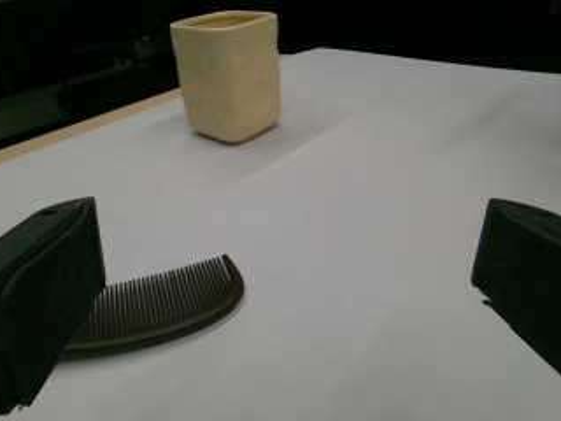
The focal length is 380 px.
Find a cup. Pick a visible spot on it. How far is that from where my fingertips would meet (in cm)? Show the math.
Where the fingertips would meet: at (295, 217), depth ≈ 11.2 cm
Cup: at (228, 74), depth ≈ 33.7 cm
Ahead = object depth - fingertip depth = 33.7 - 11.2 = 22.5 cm
Right of the fingertips ≈ -3.9 cm
Down from the fingertips ≈ -12.3 cm
Total distance = sqrt(ahead^2 + right^2 + down^2) = sqrt(22.5^2 + (-3.9)^2 + (-12.3)^2) = 25.9 cm
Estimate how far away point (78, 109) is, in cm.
118.6
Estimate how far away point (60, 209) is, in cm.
8.5
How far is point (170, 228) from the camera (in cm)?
28.0
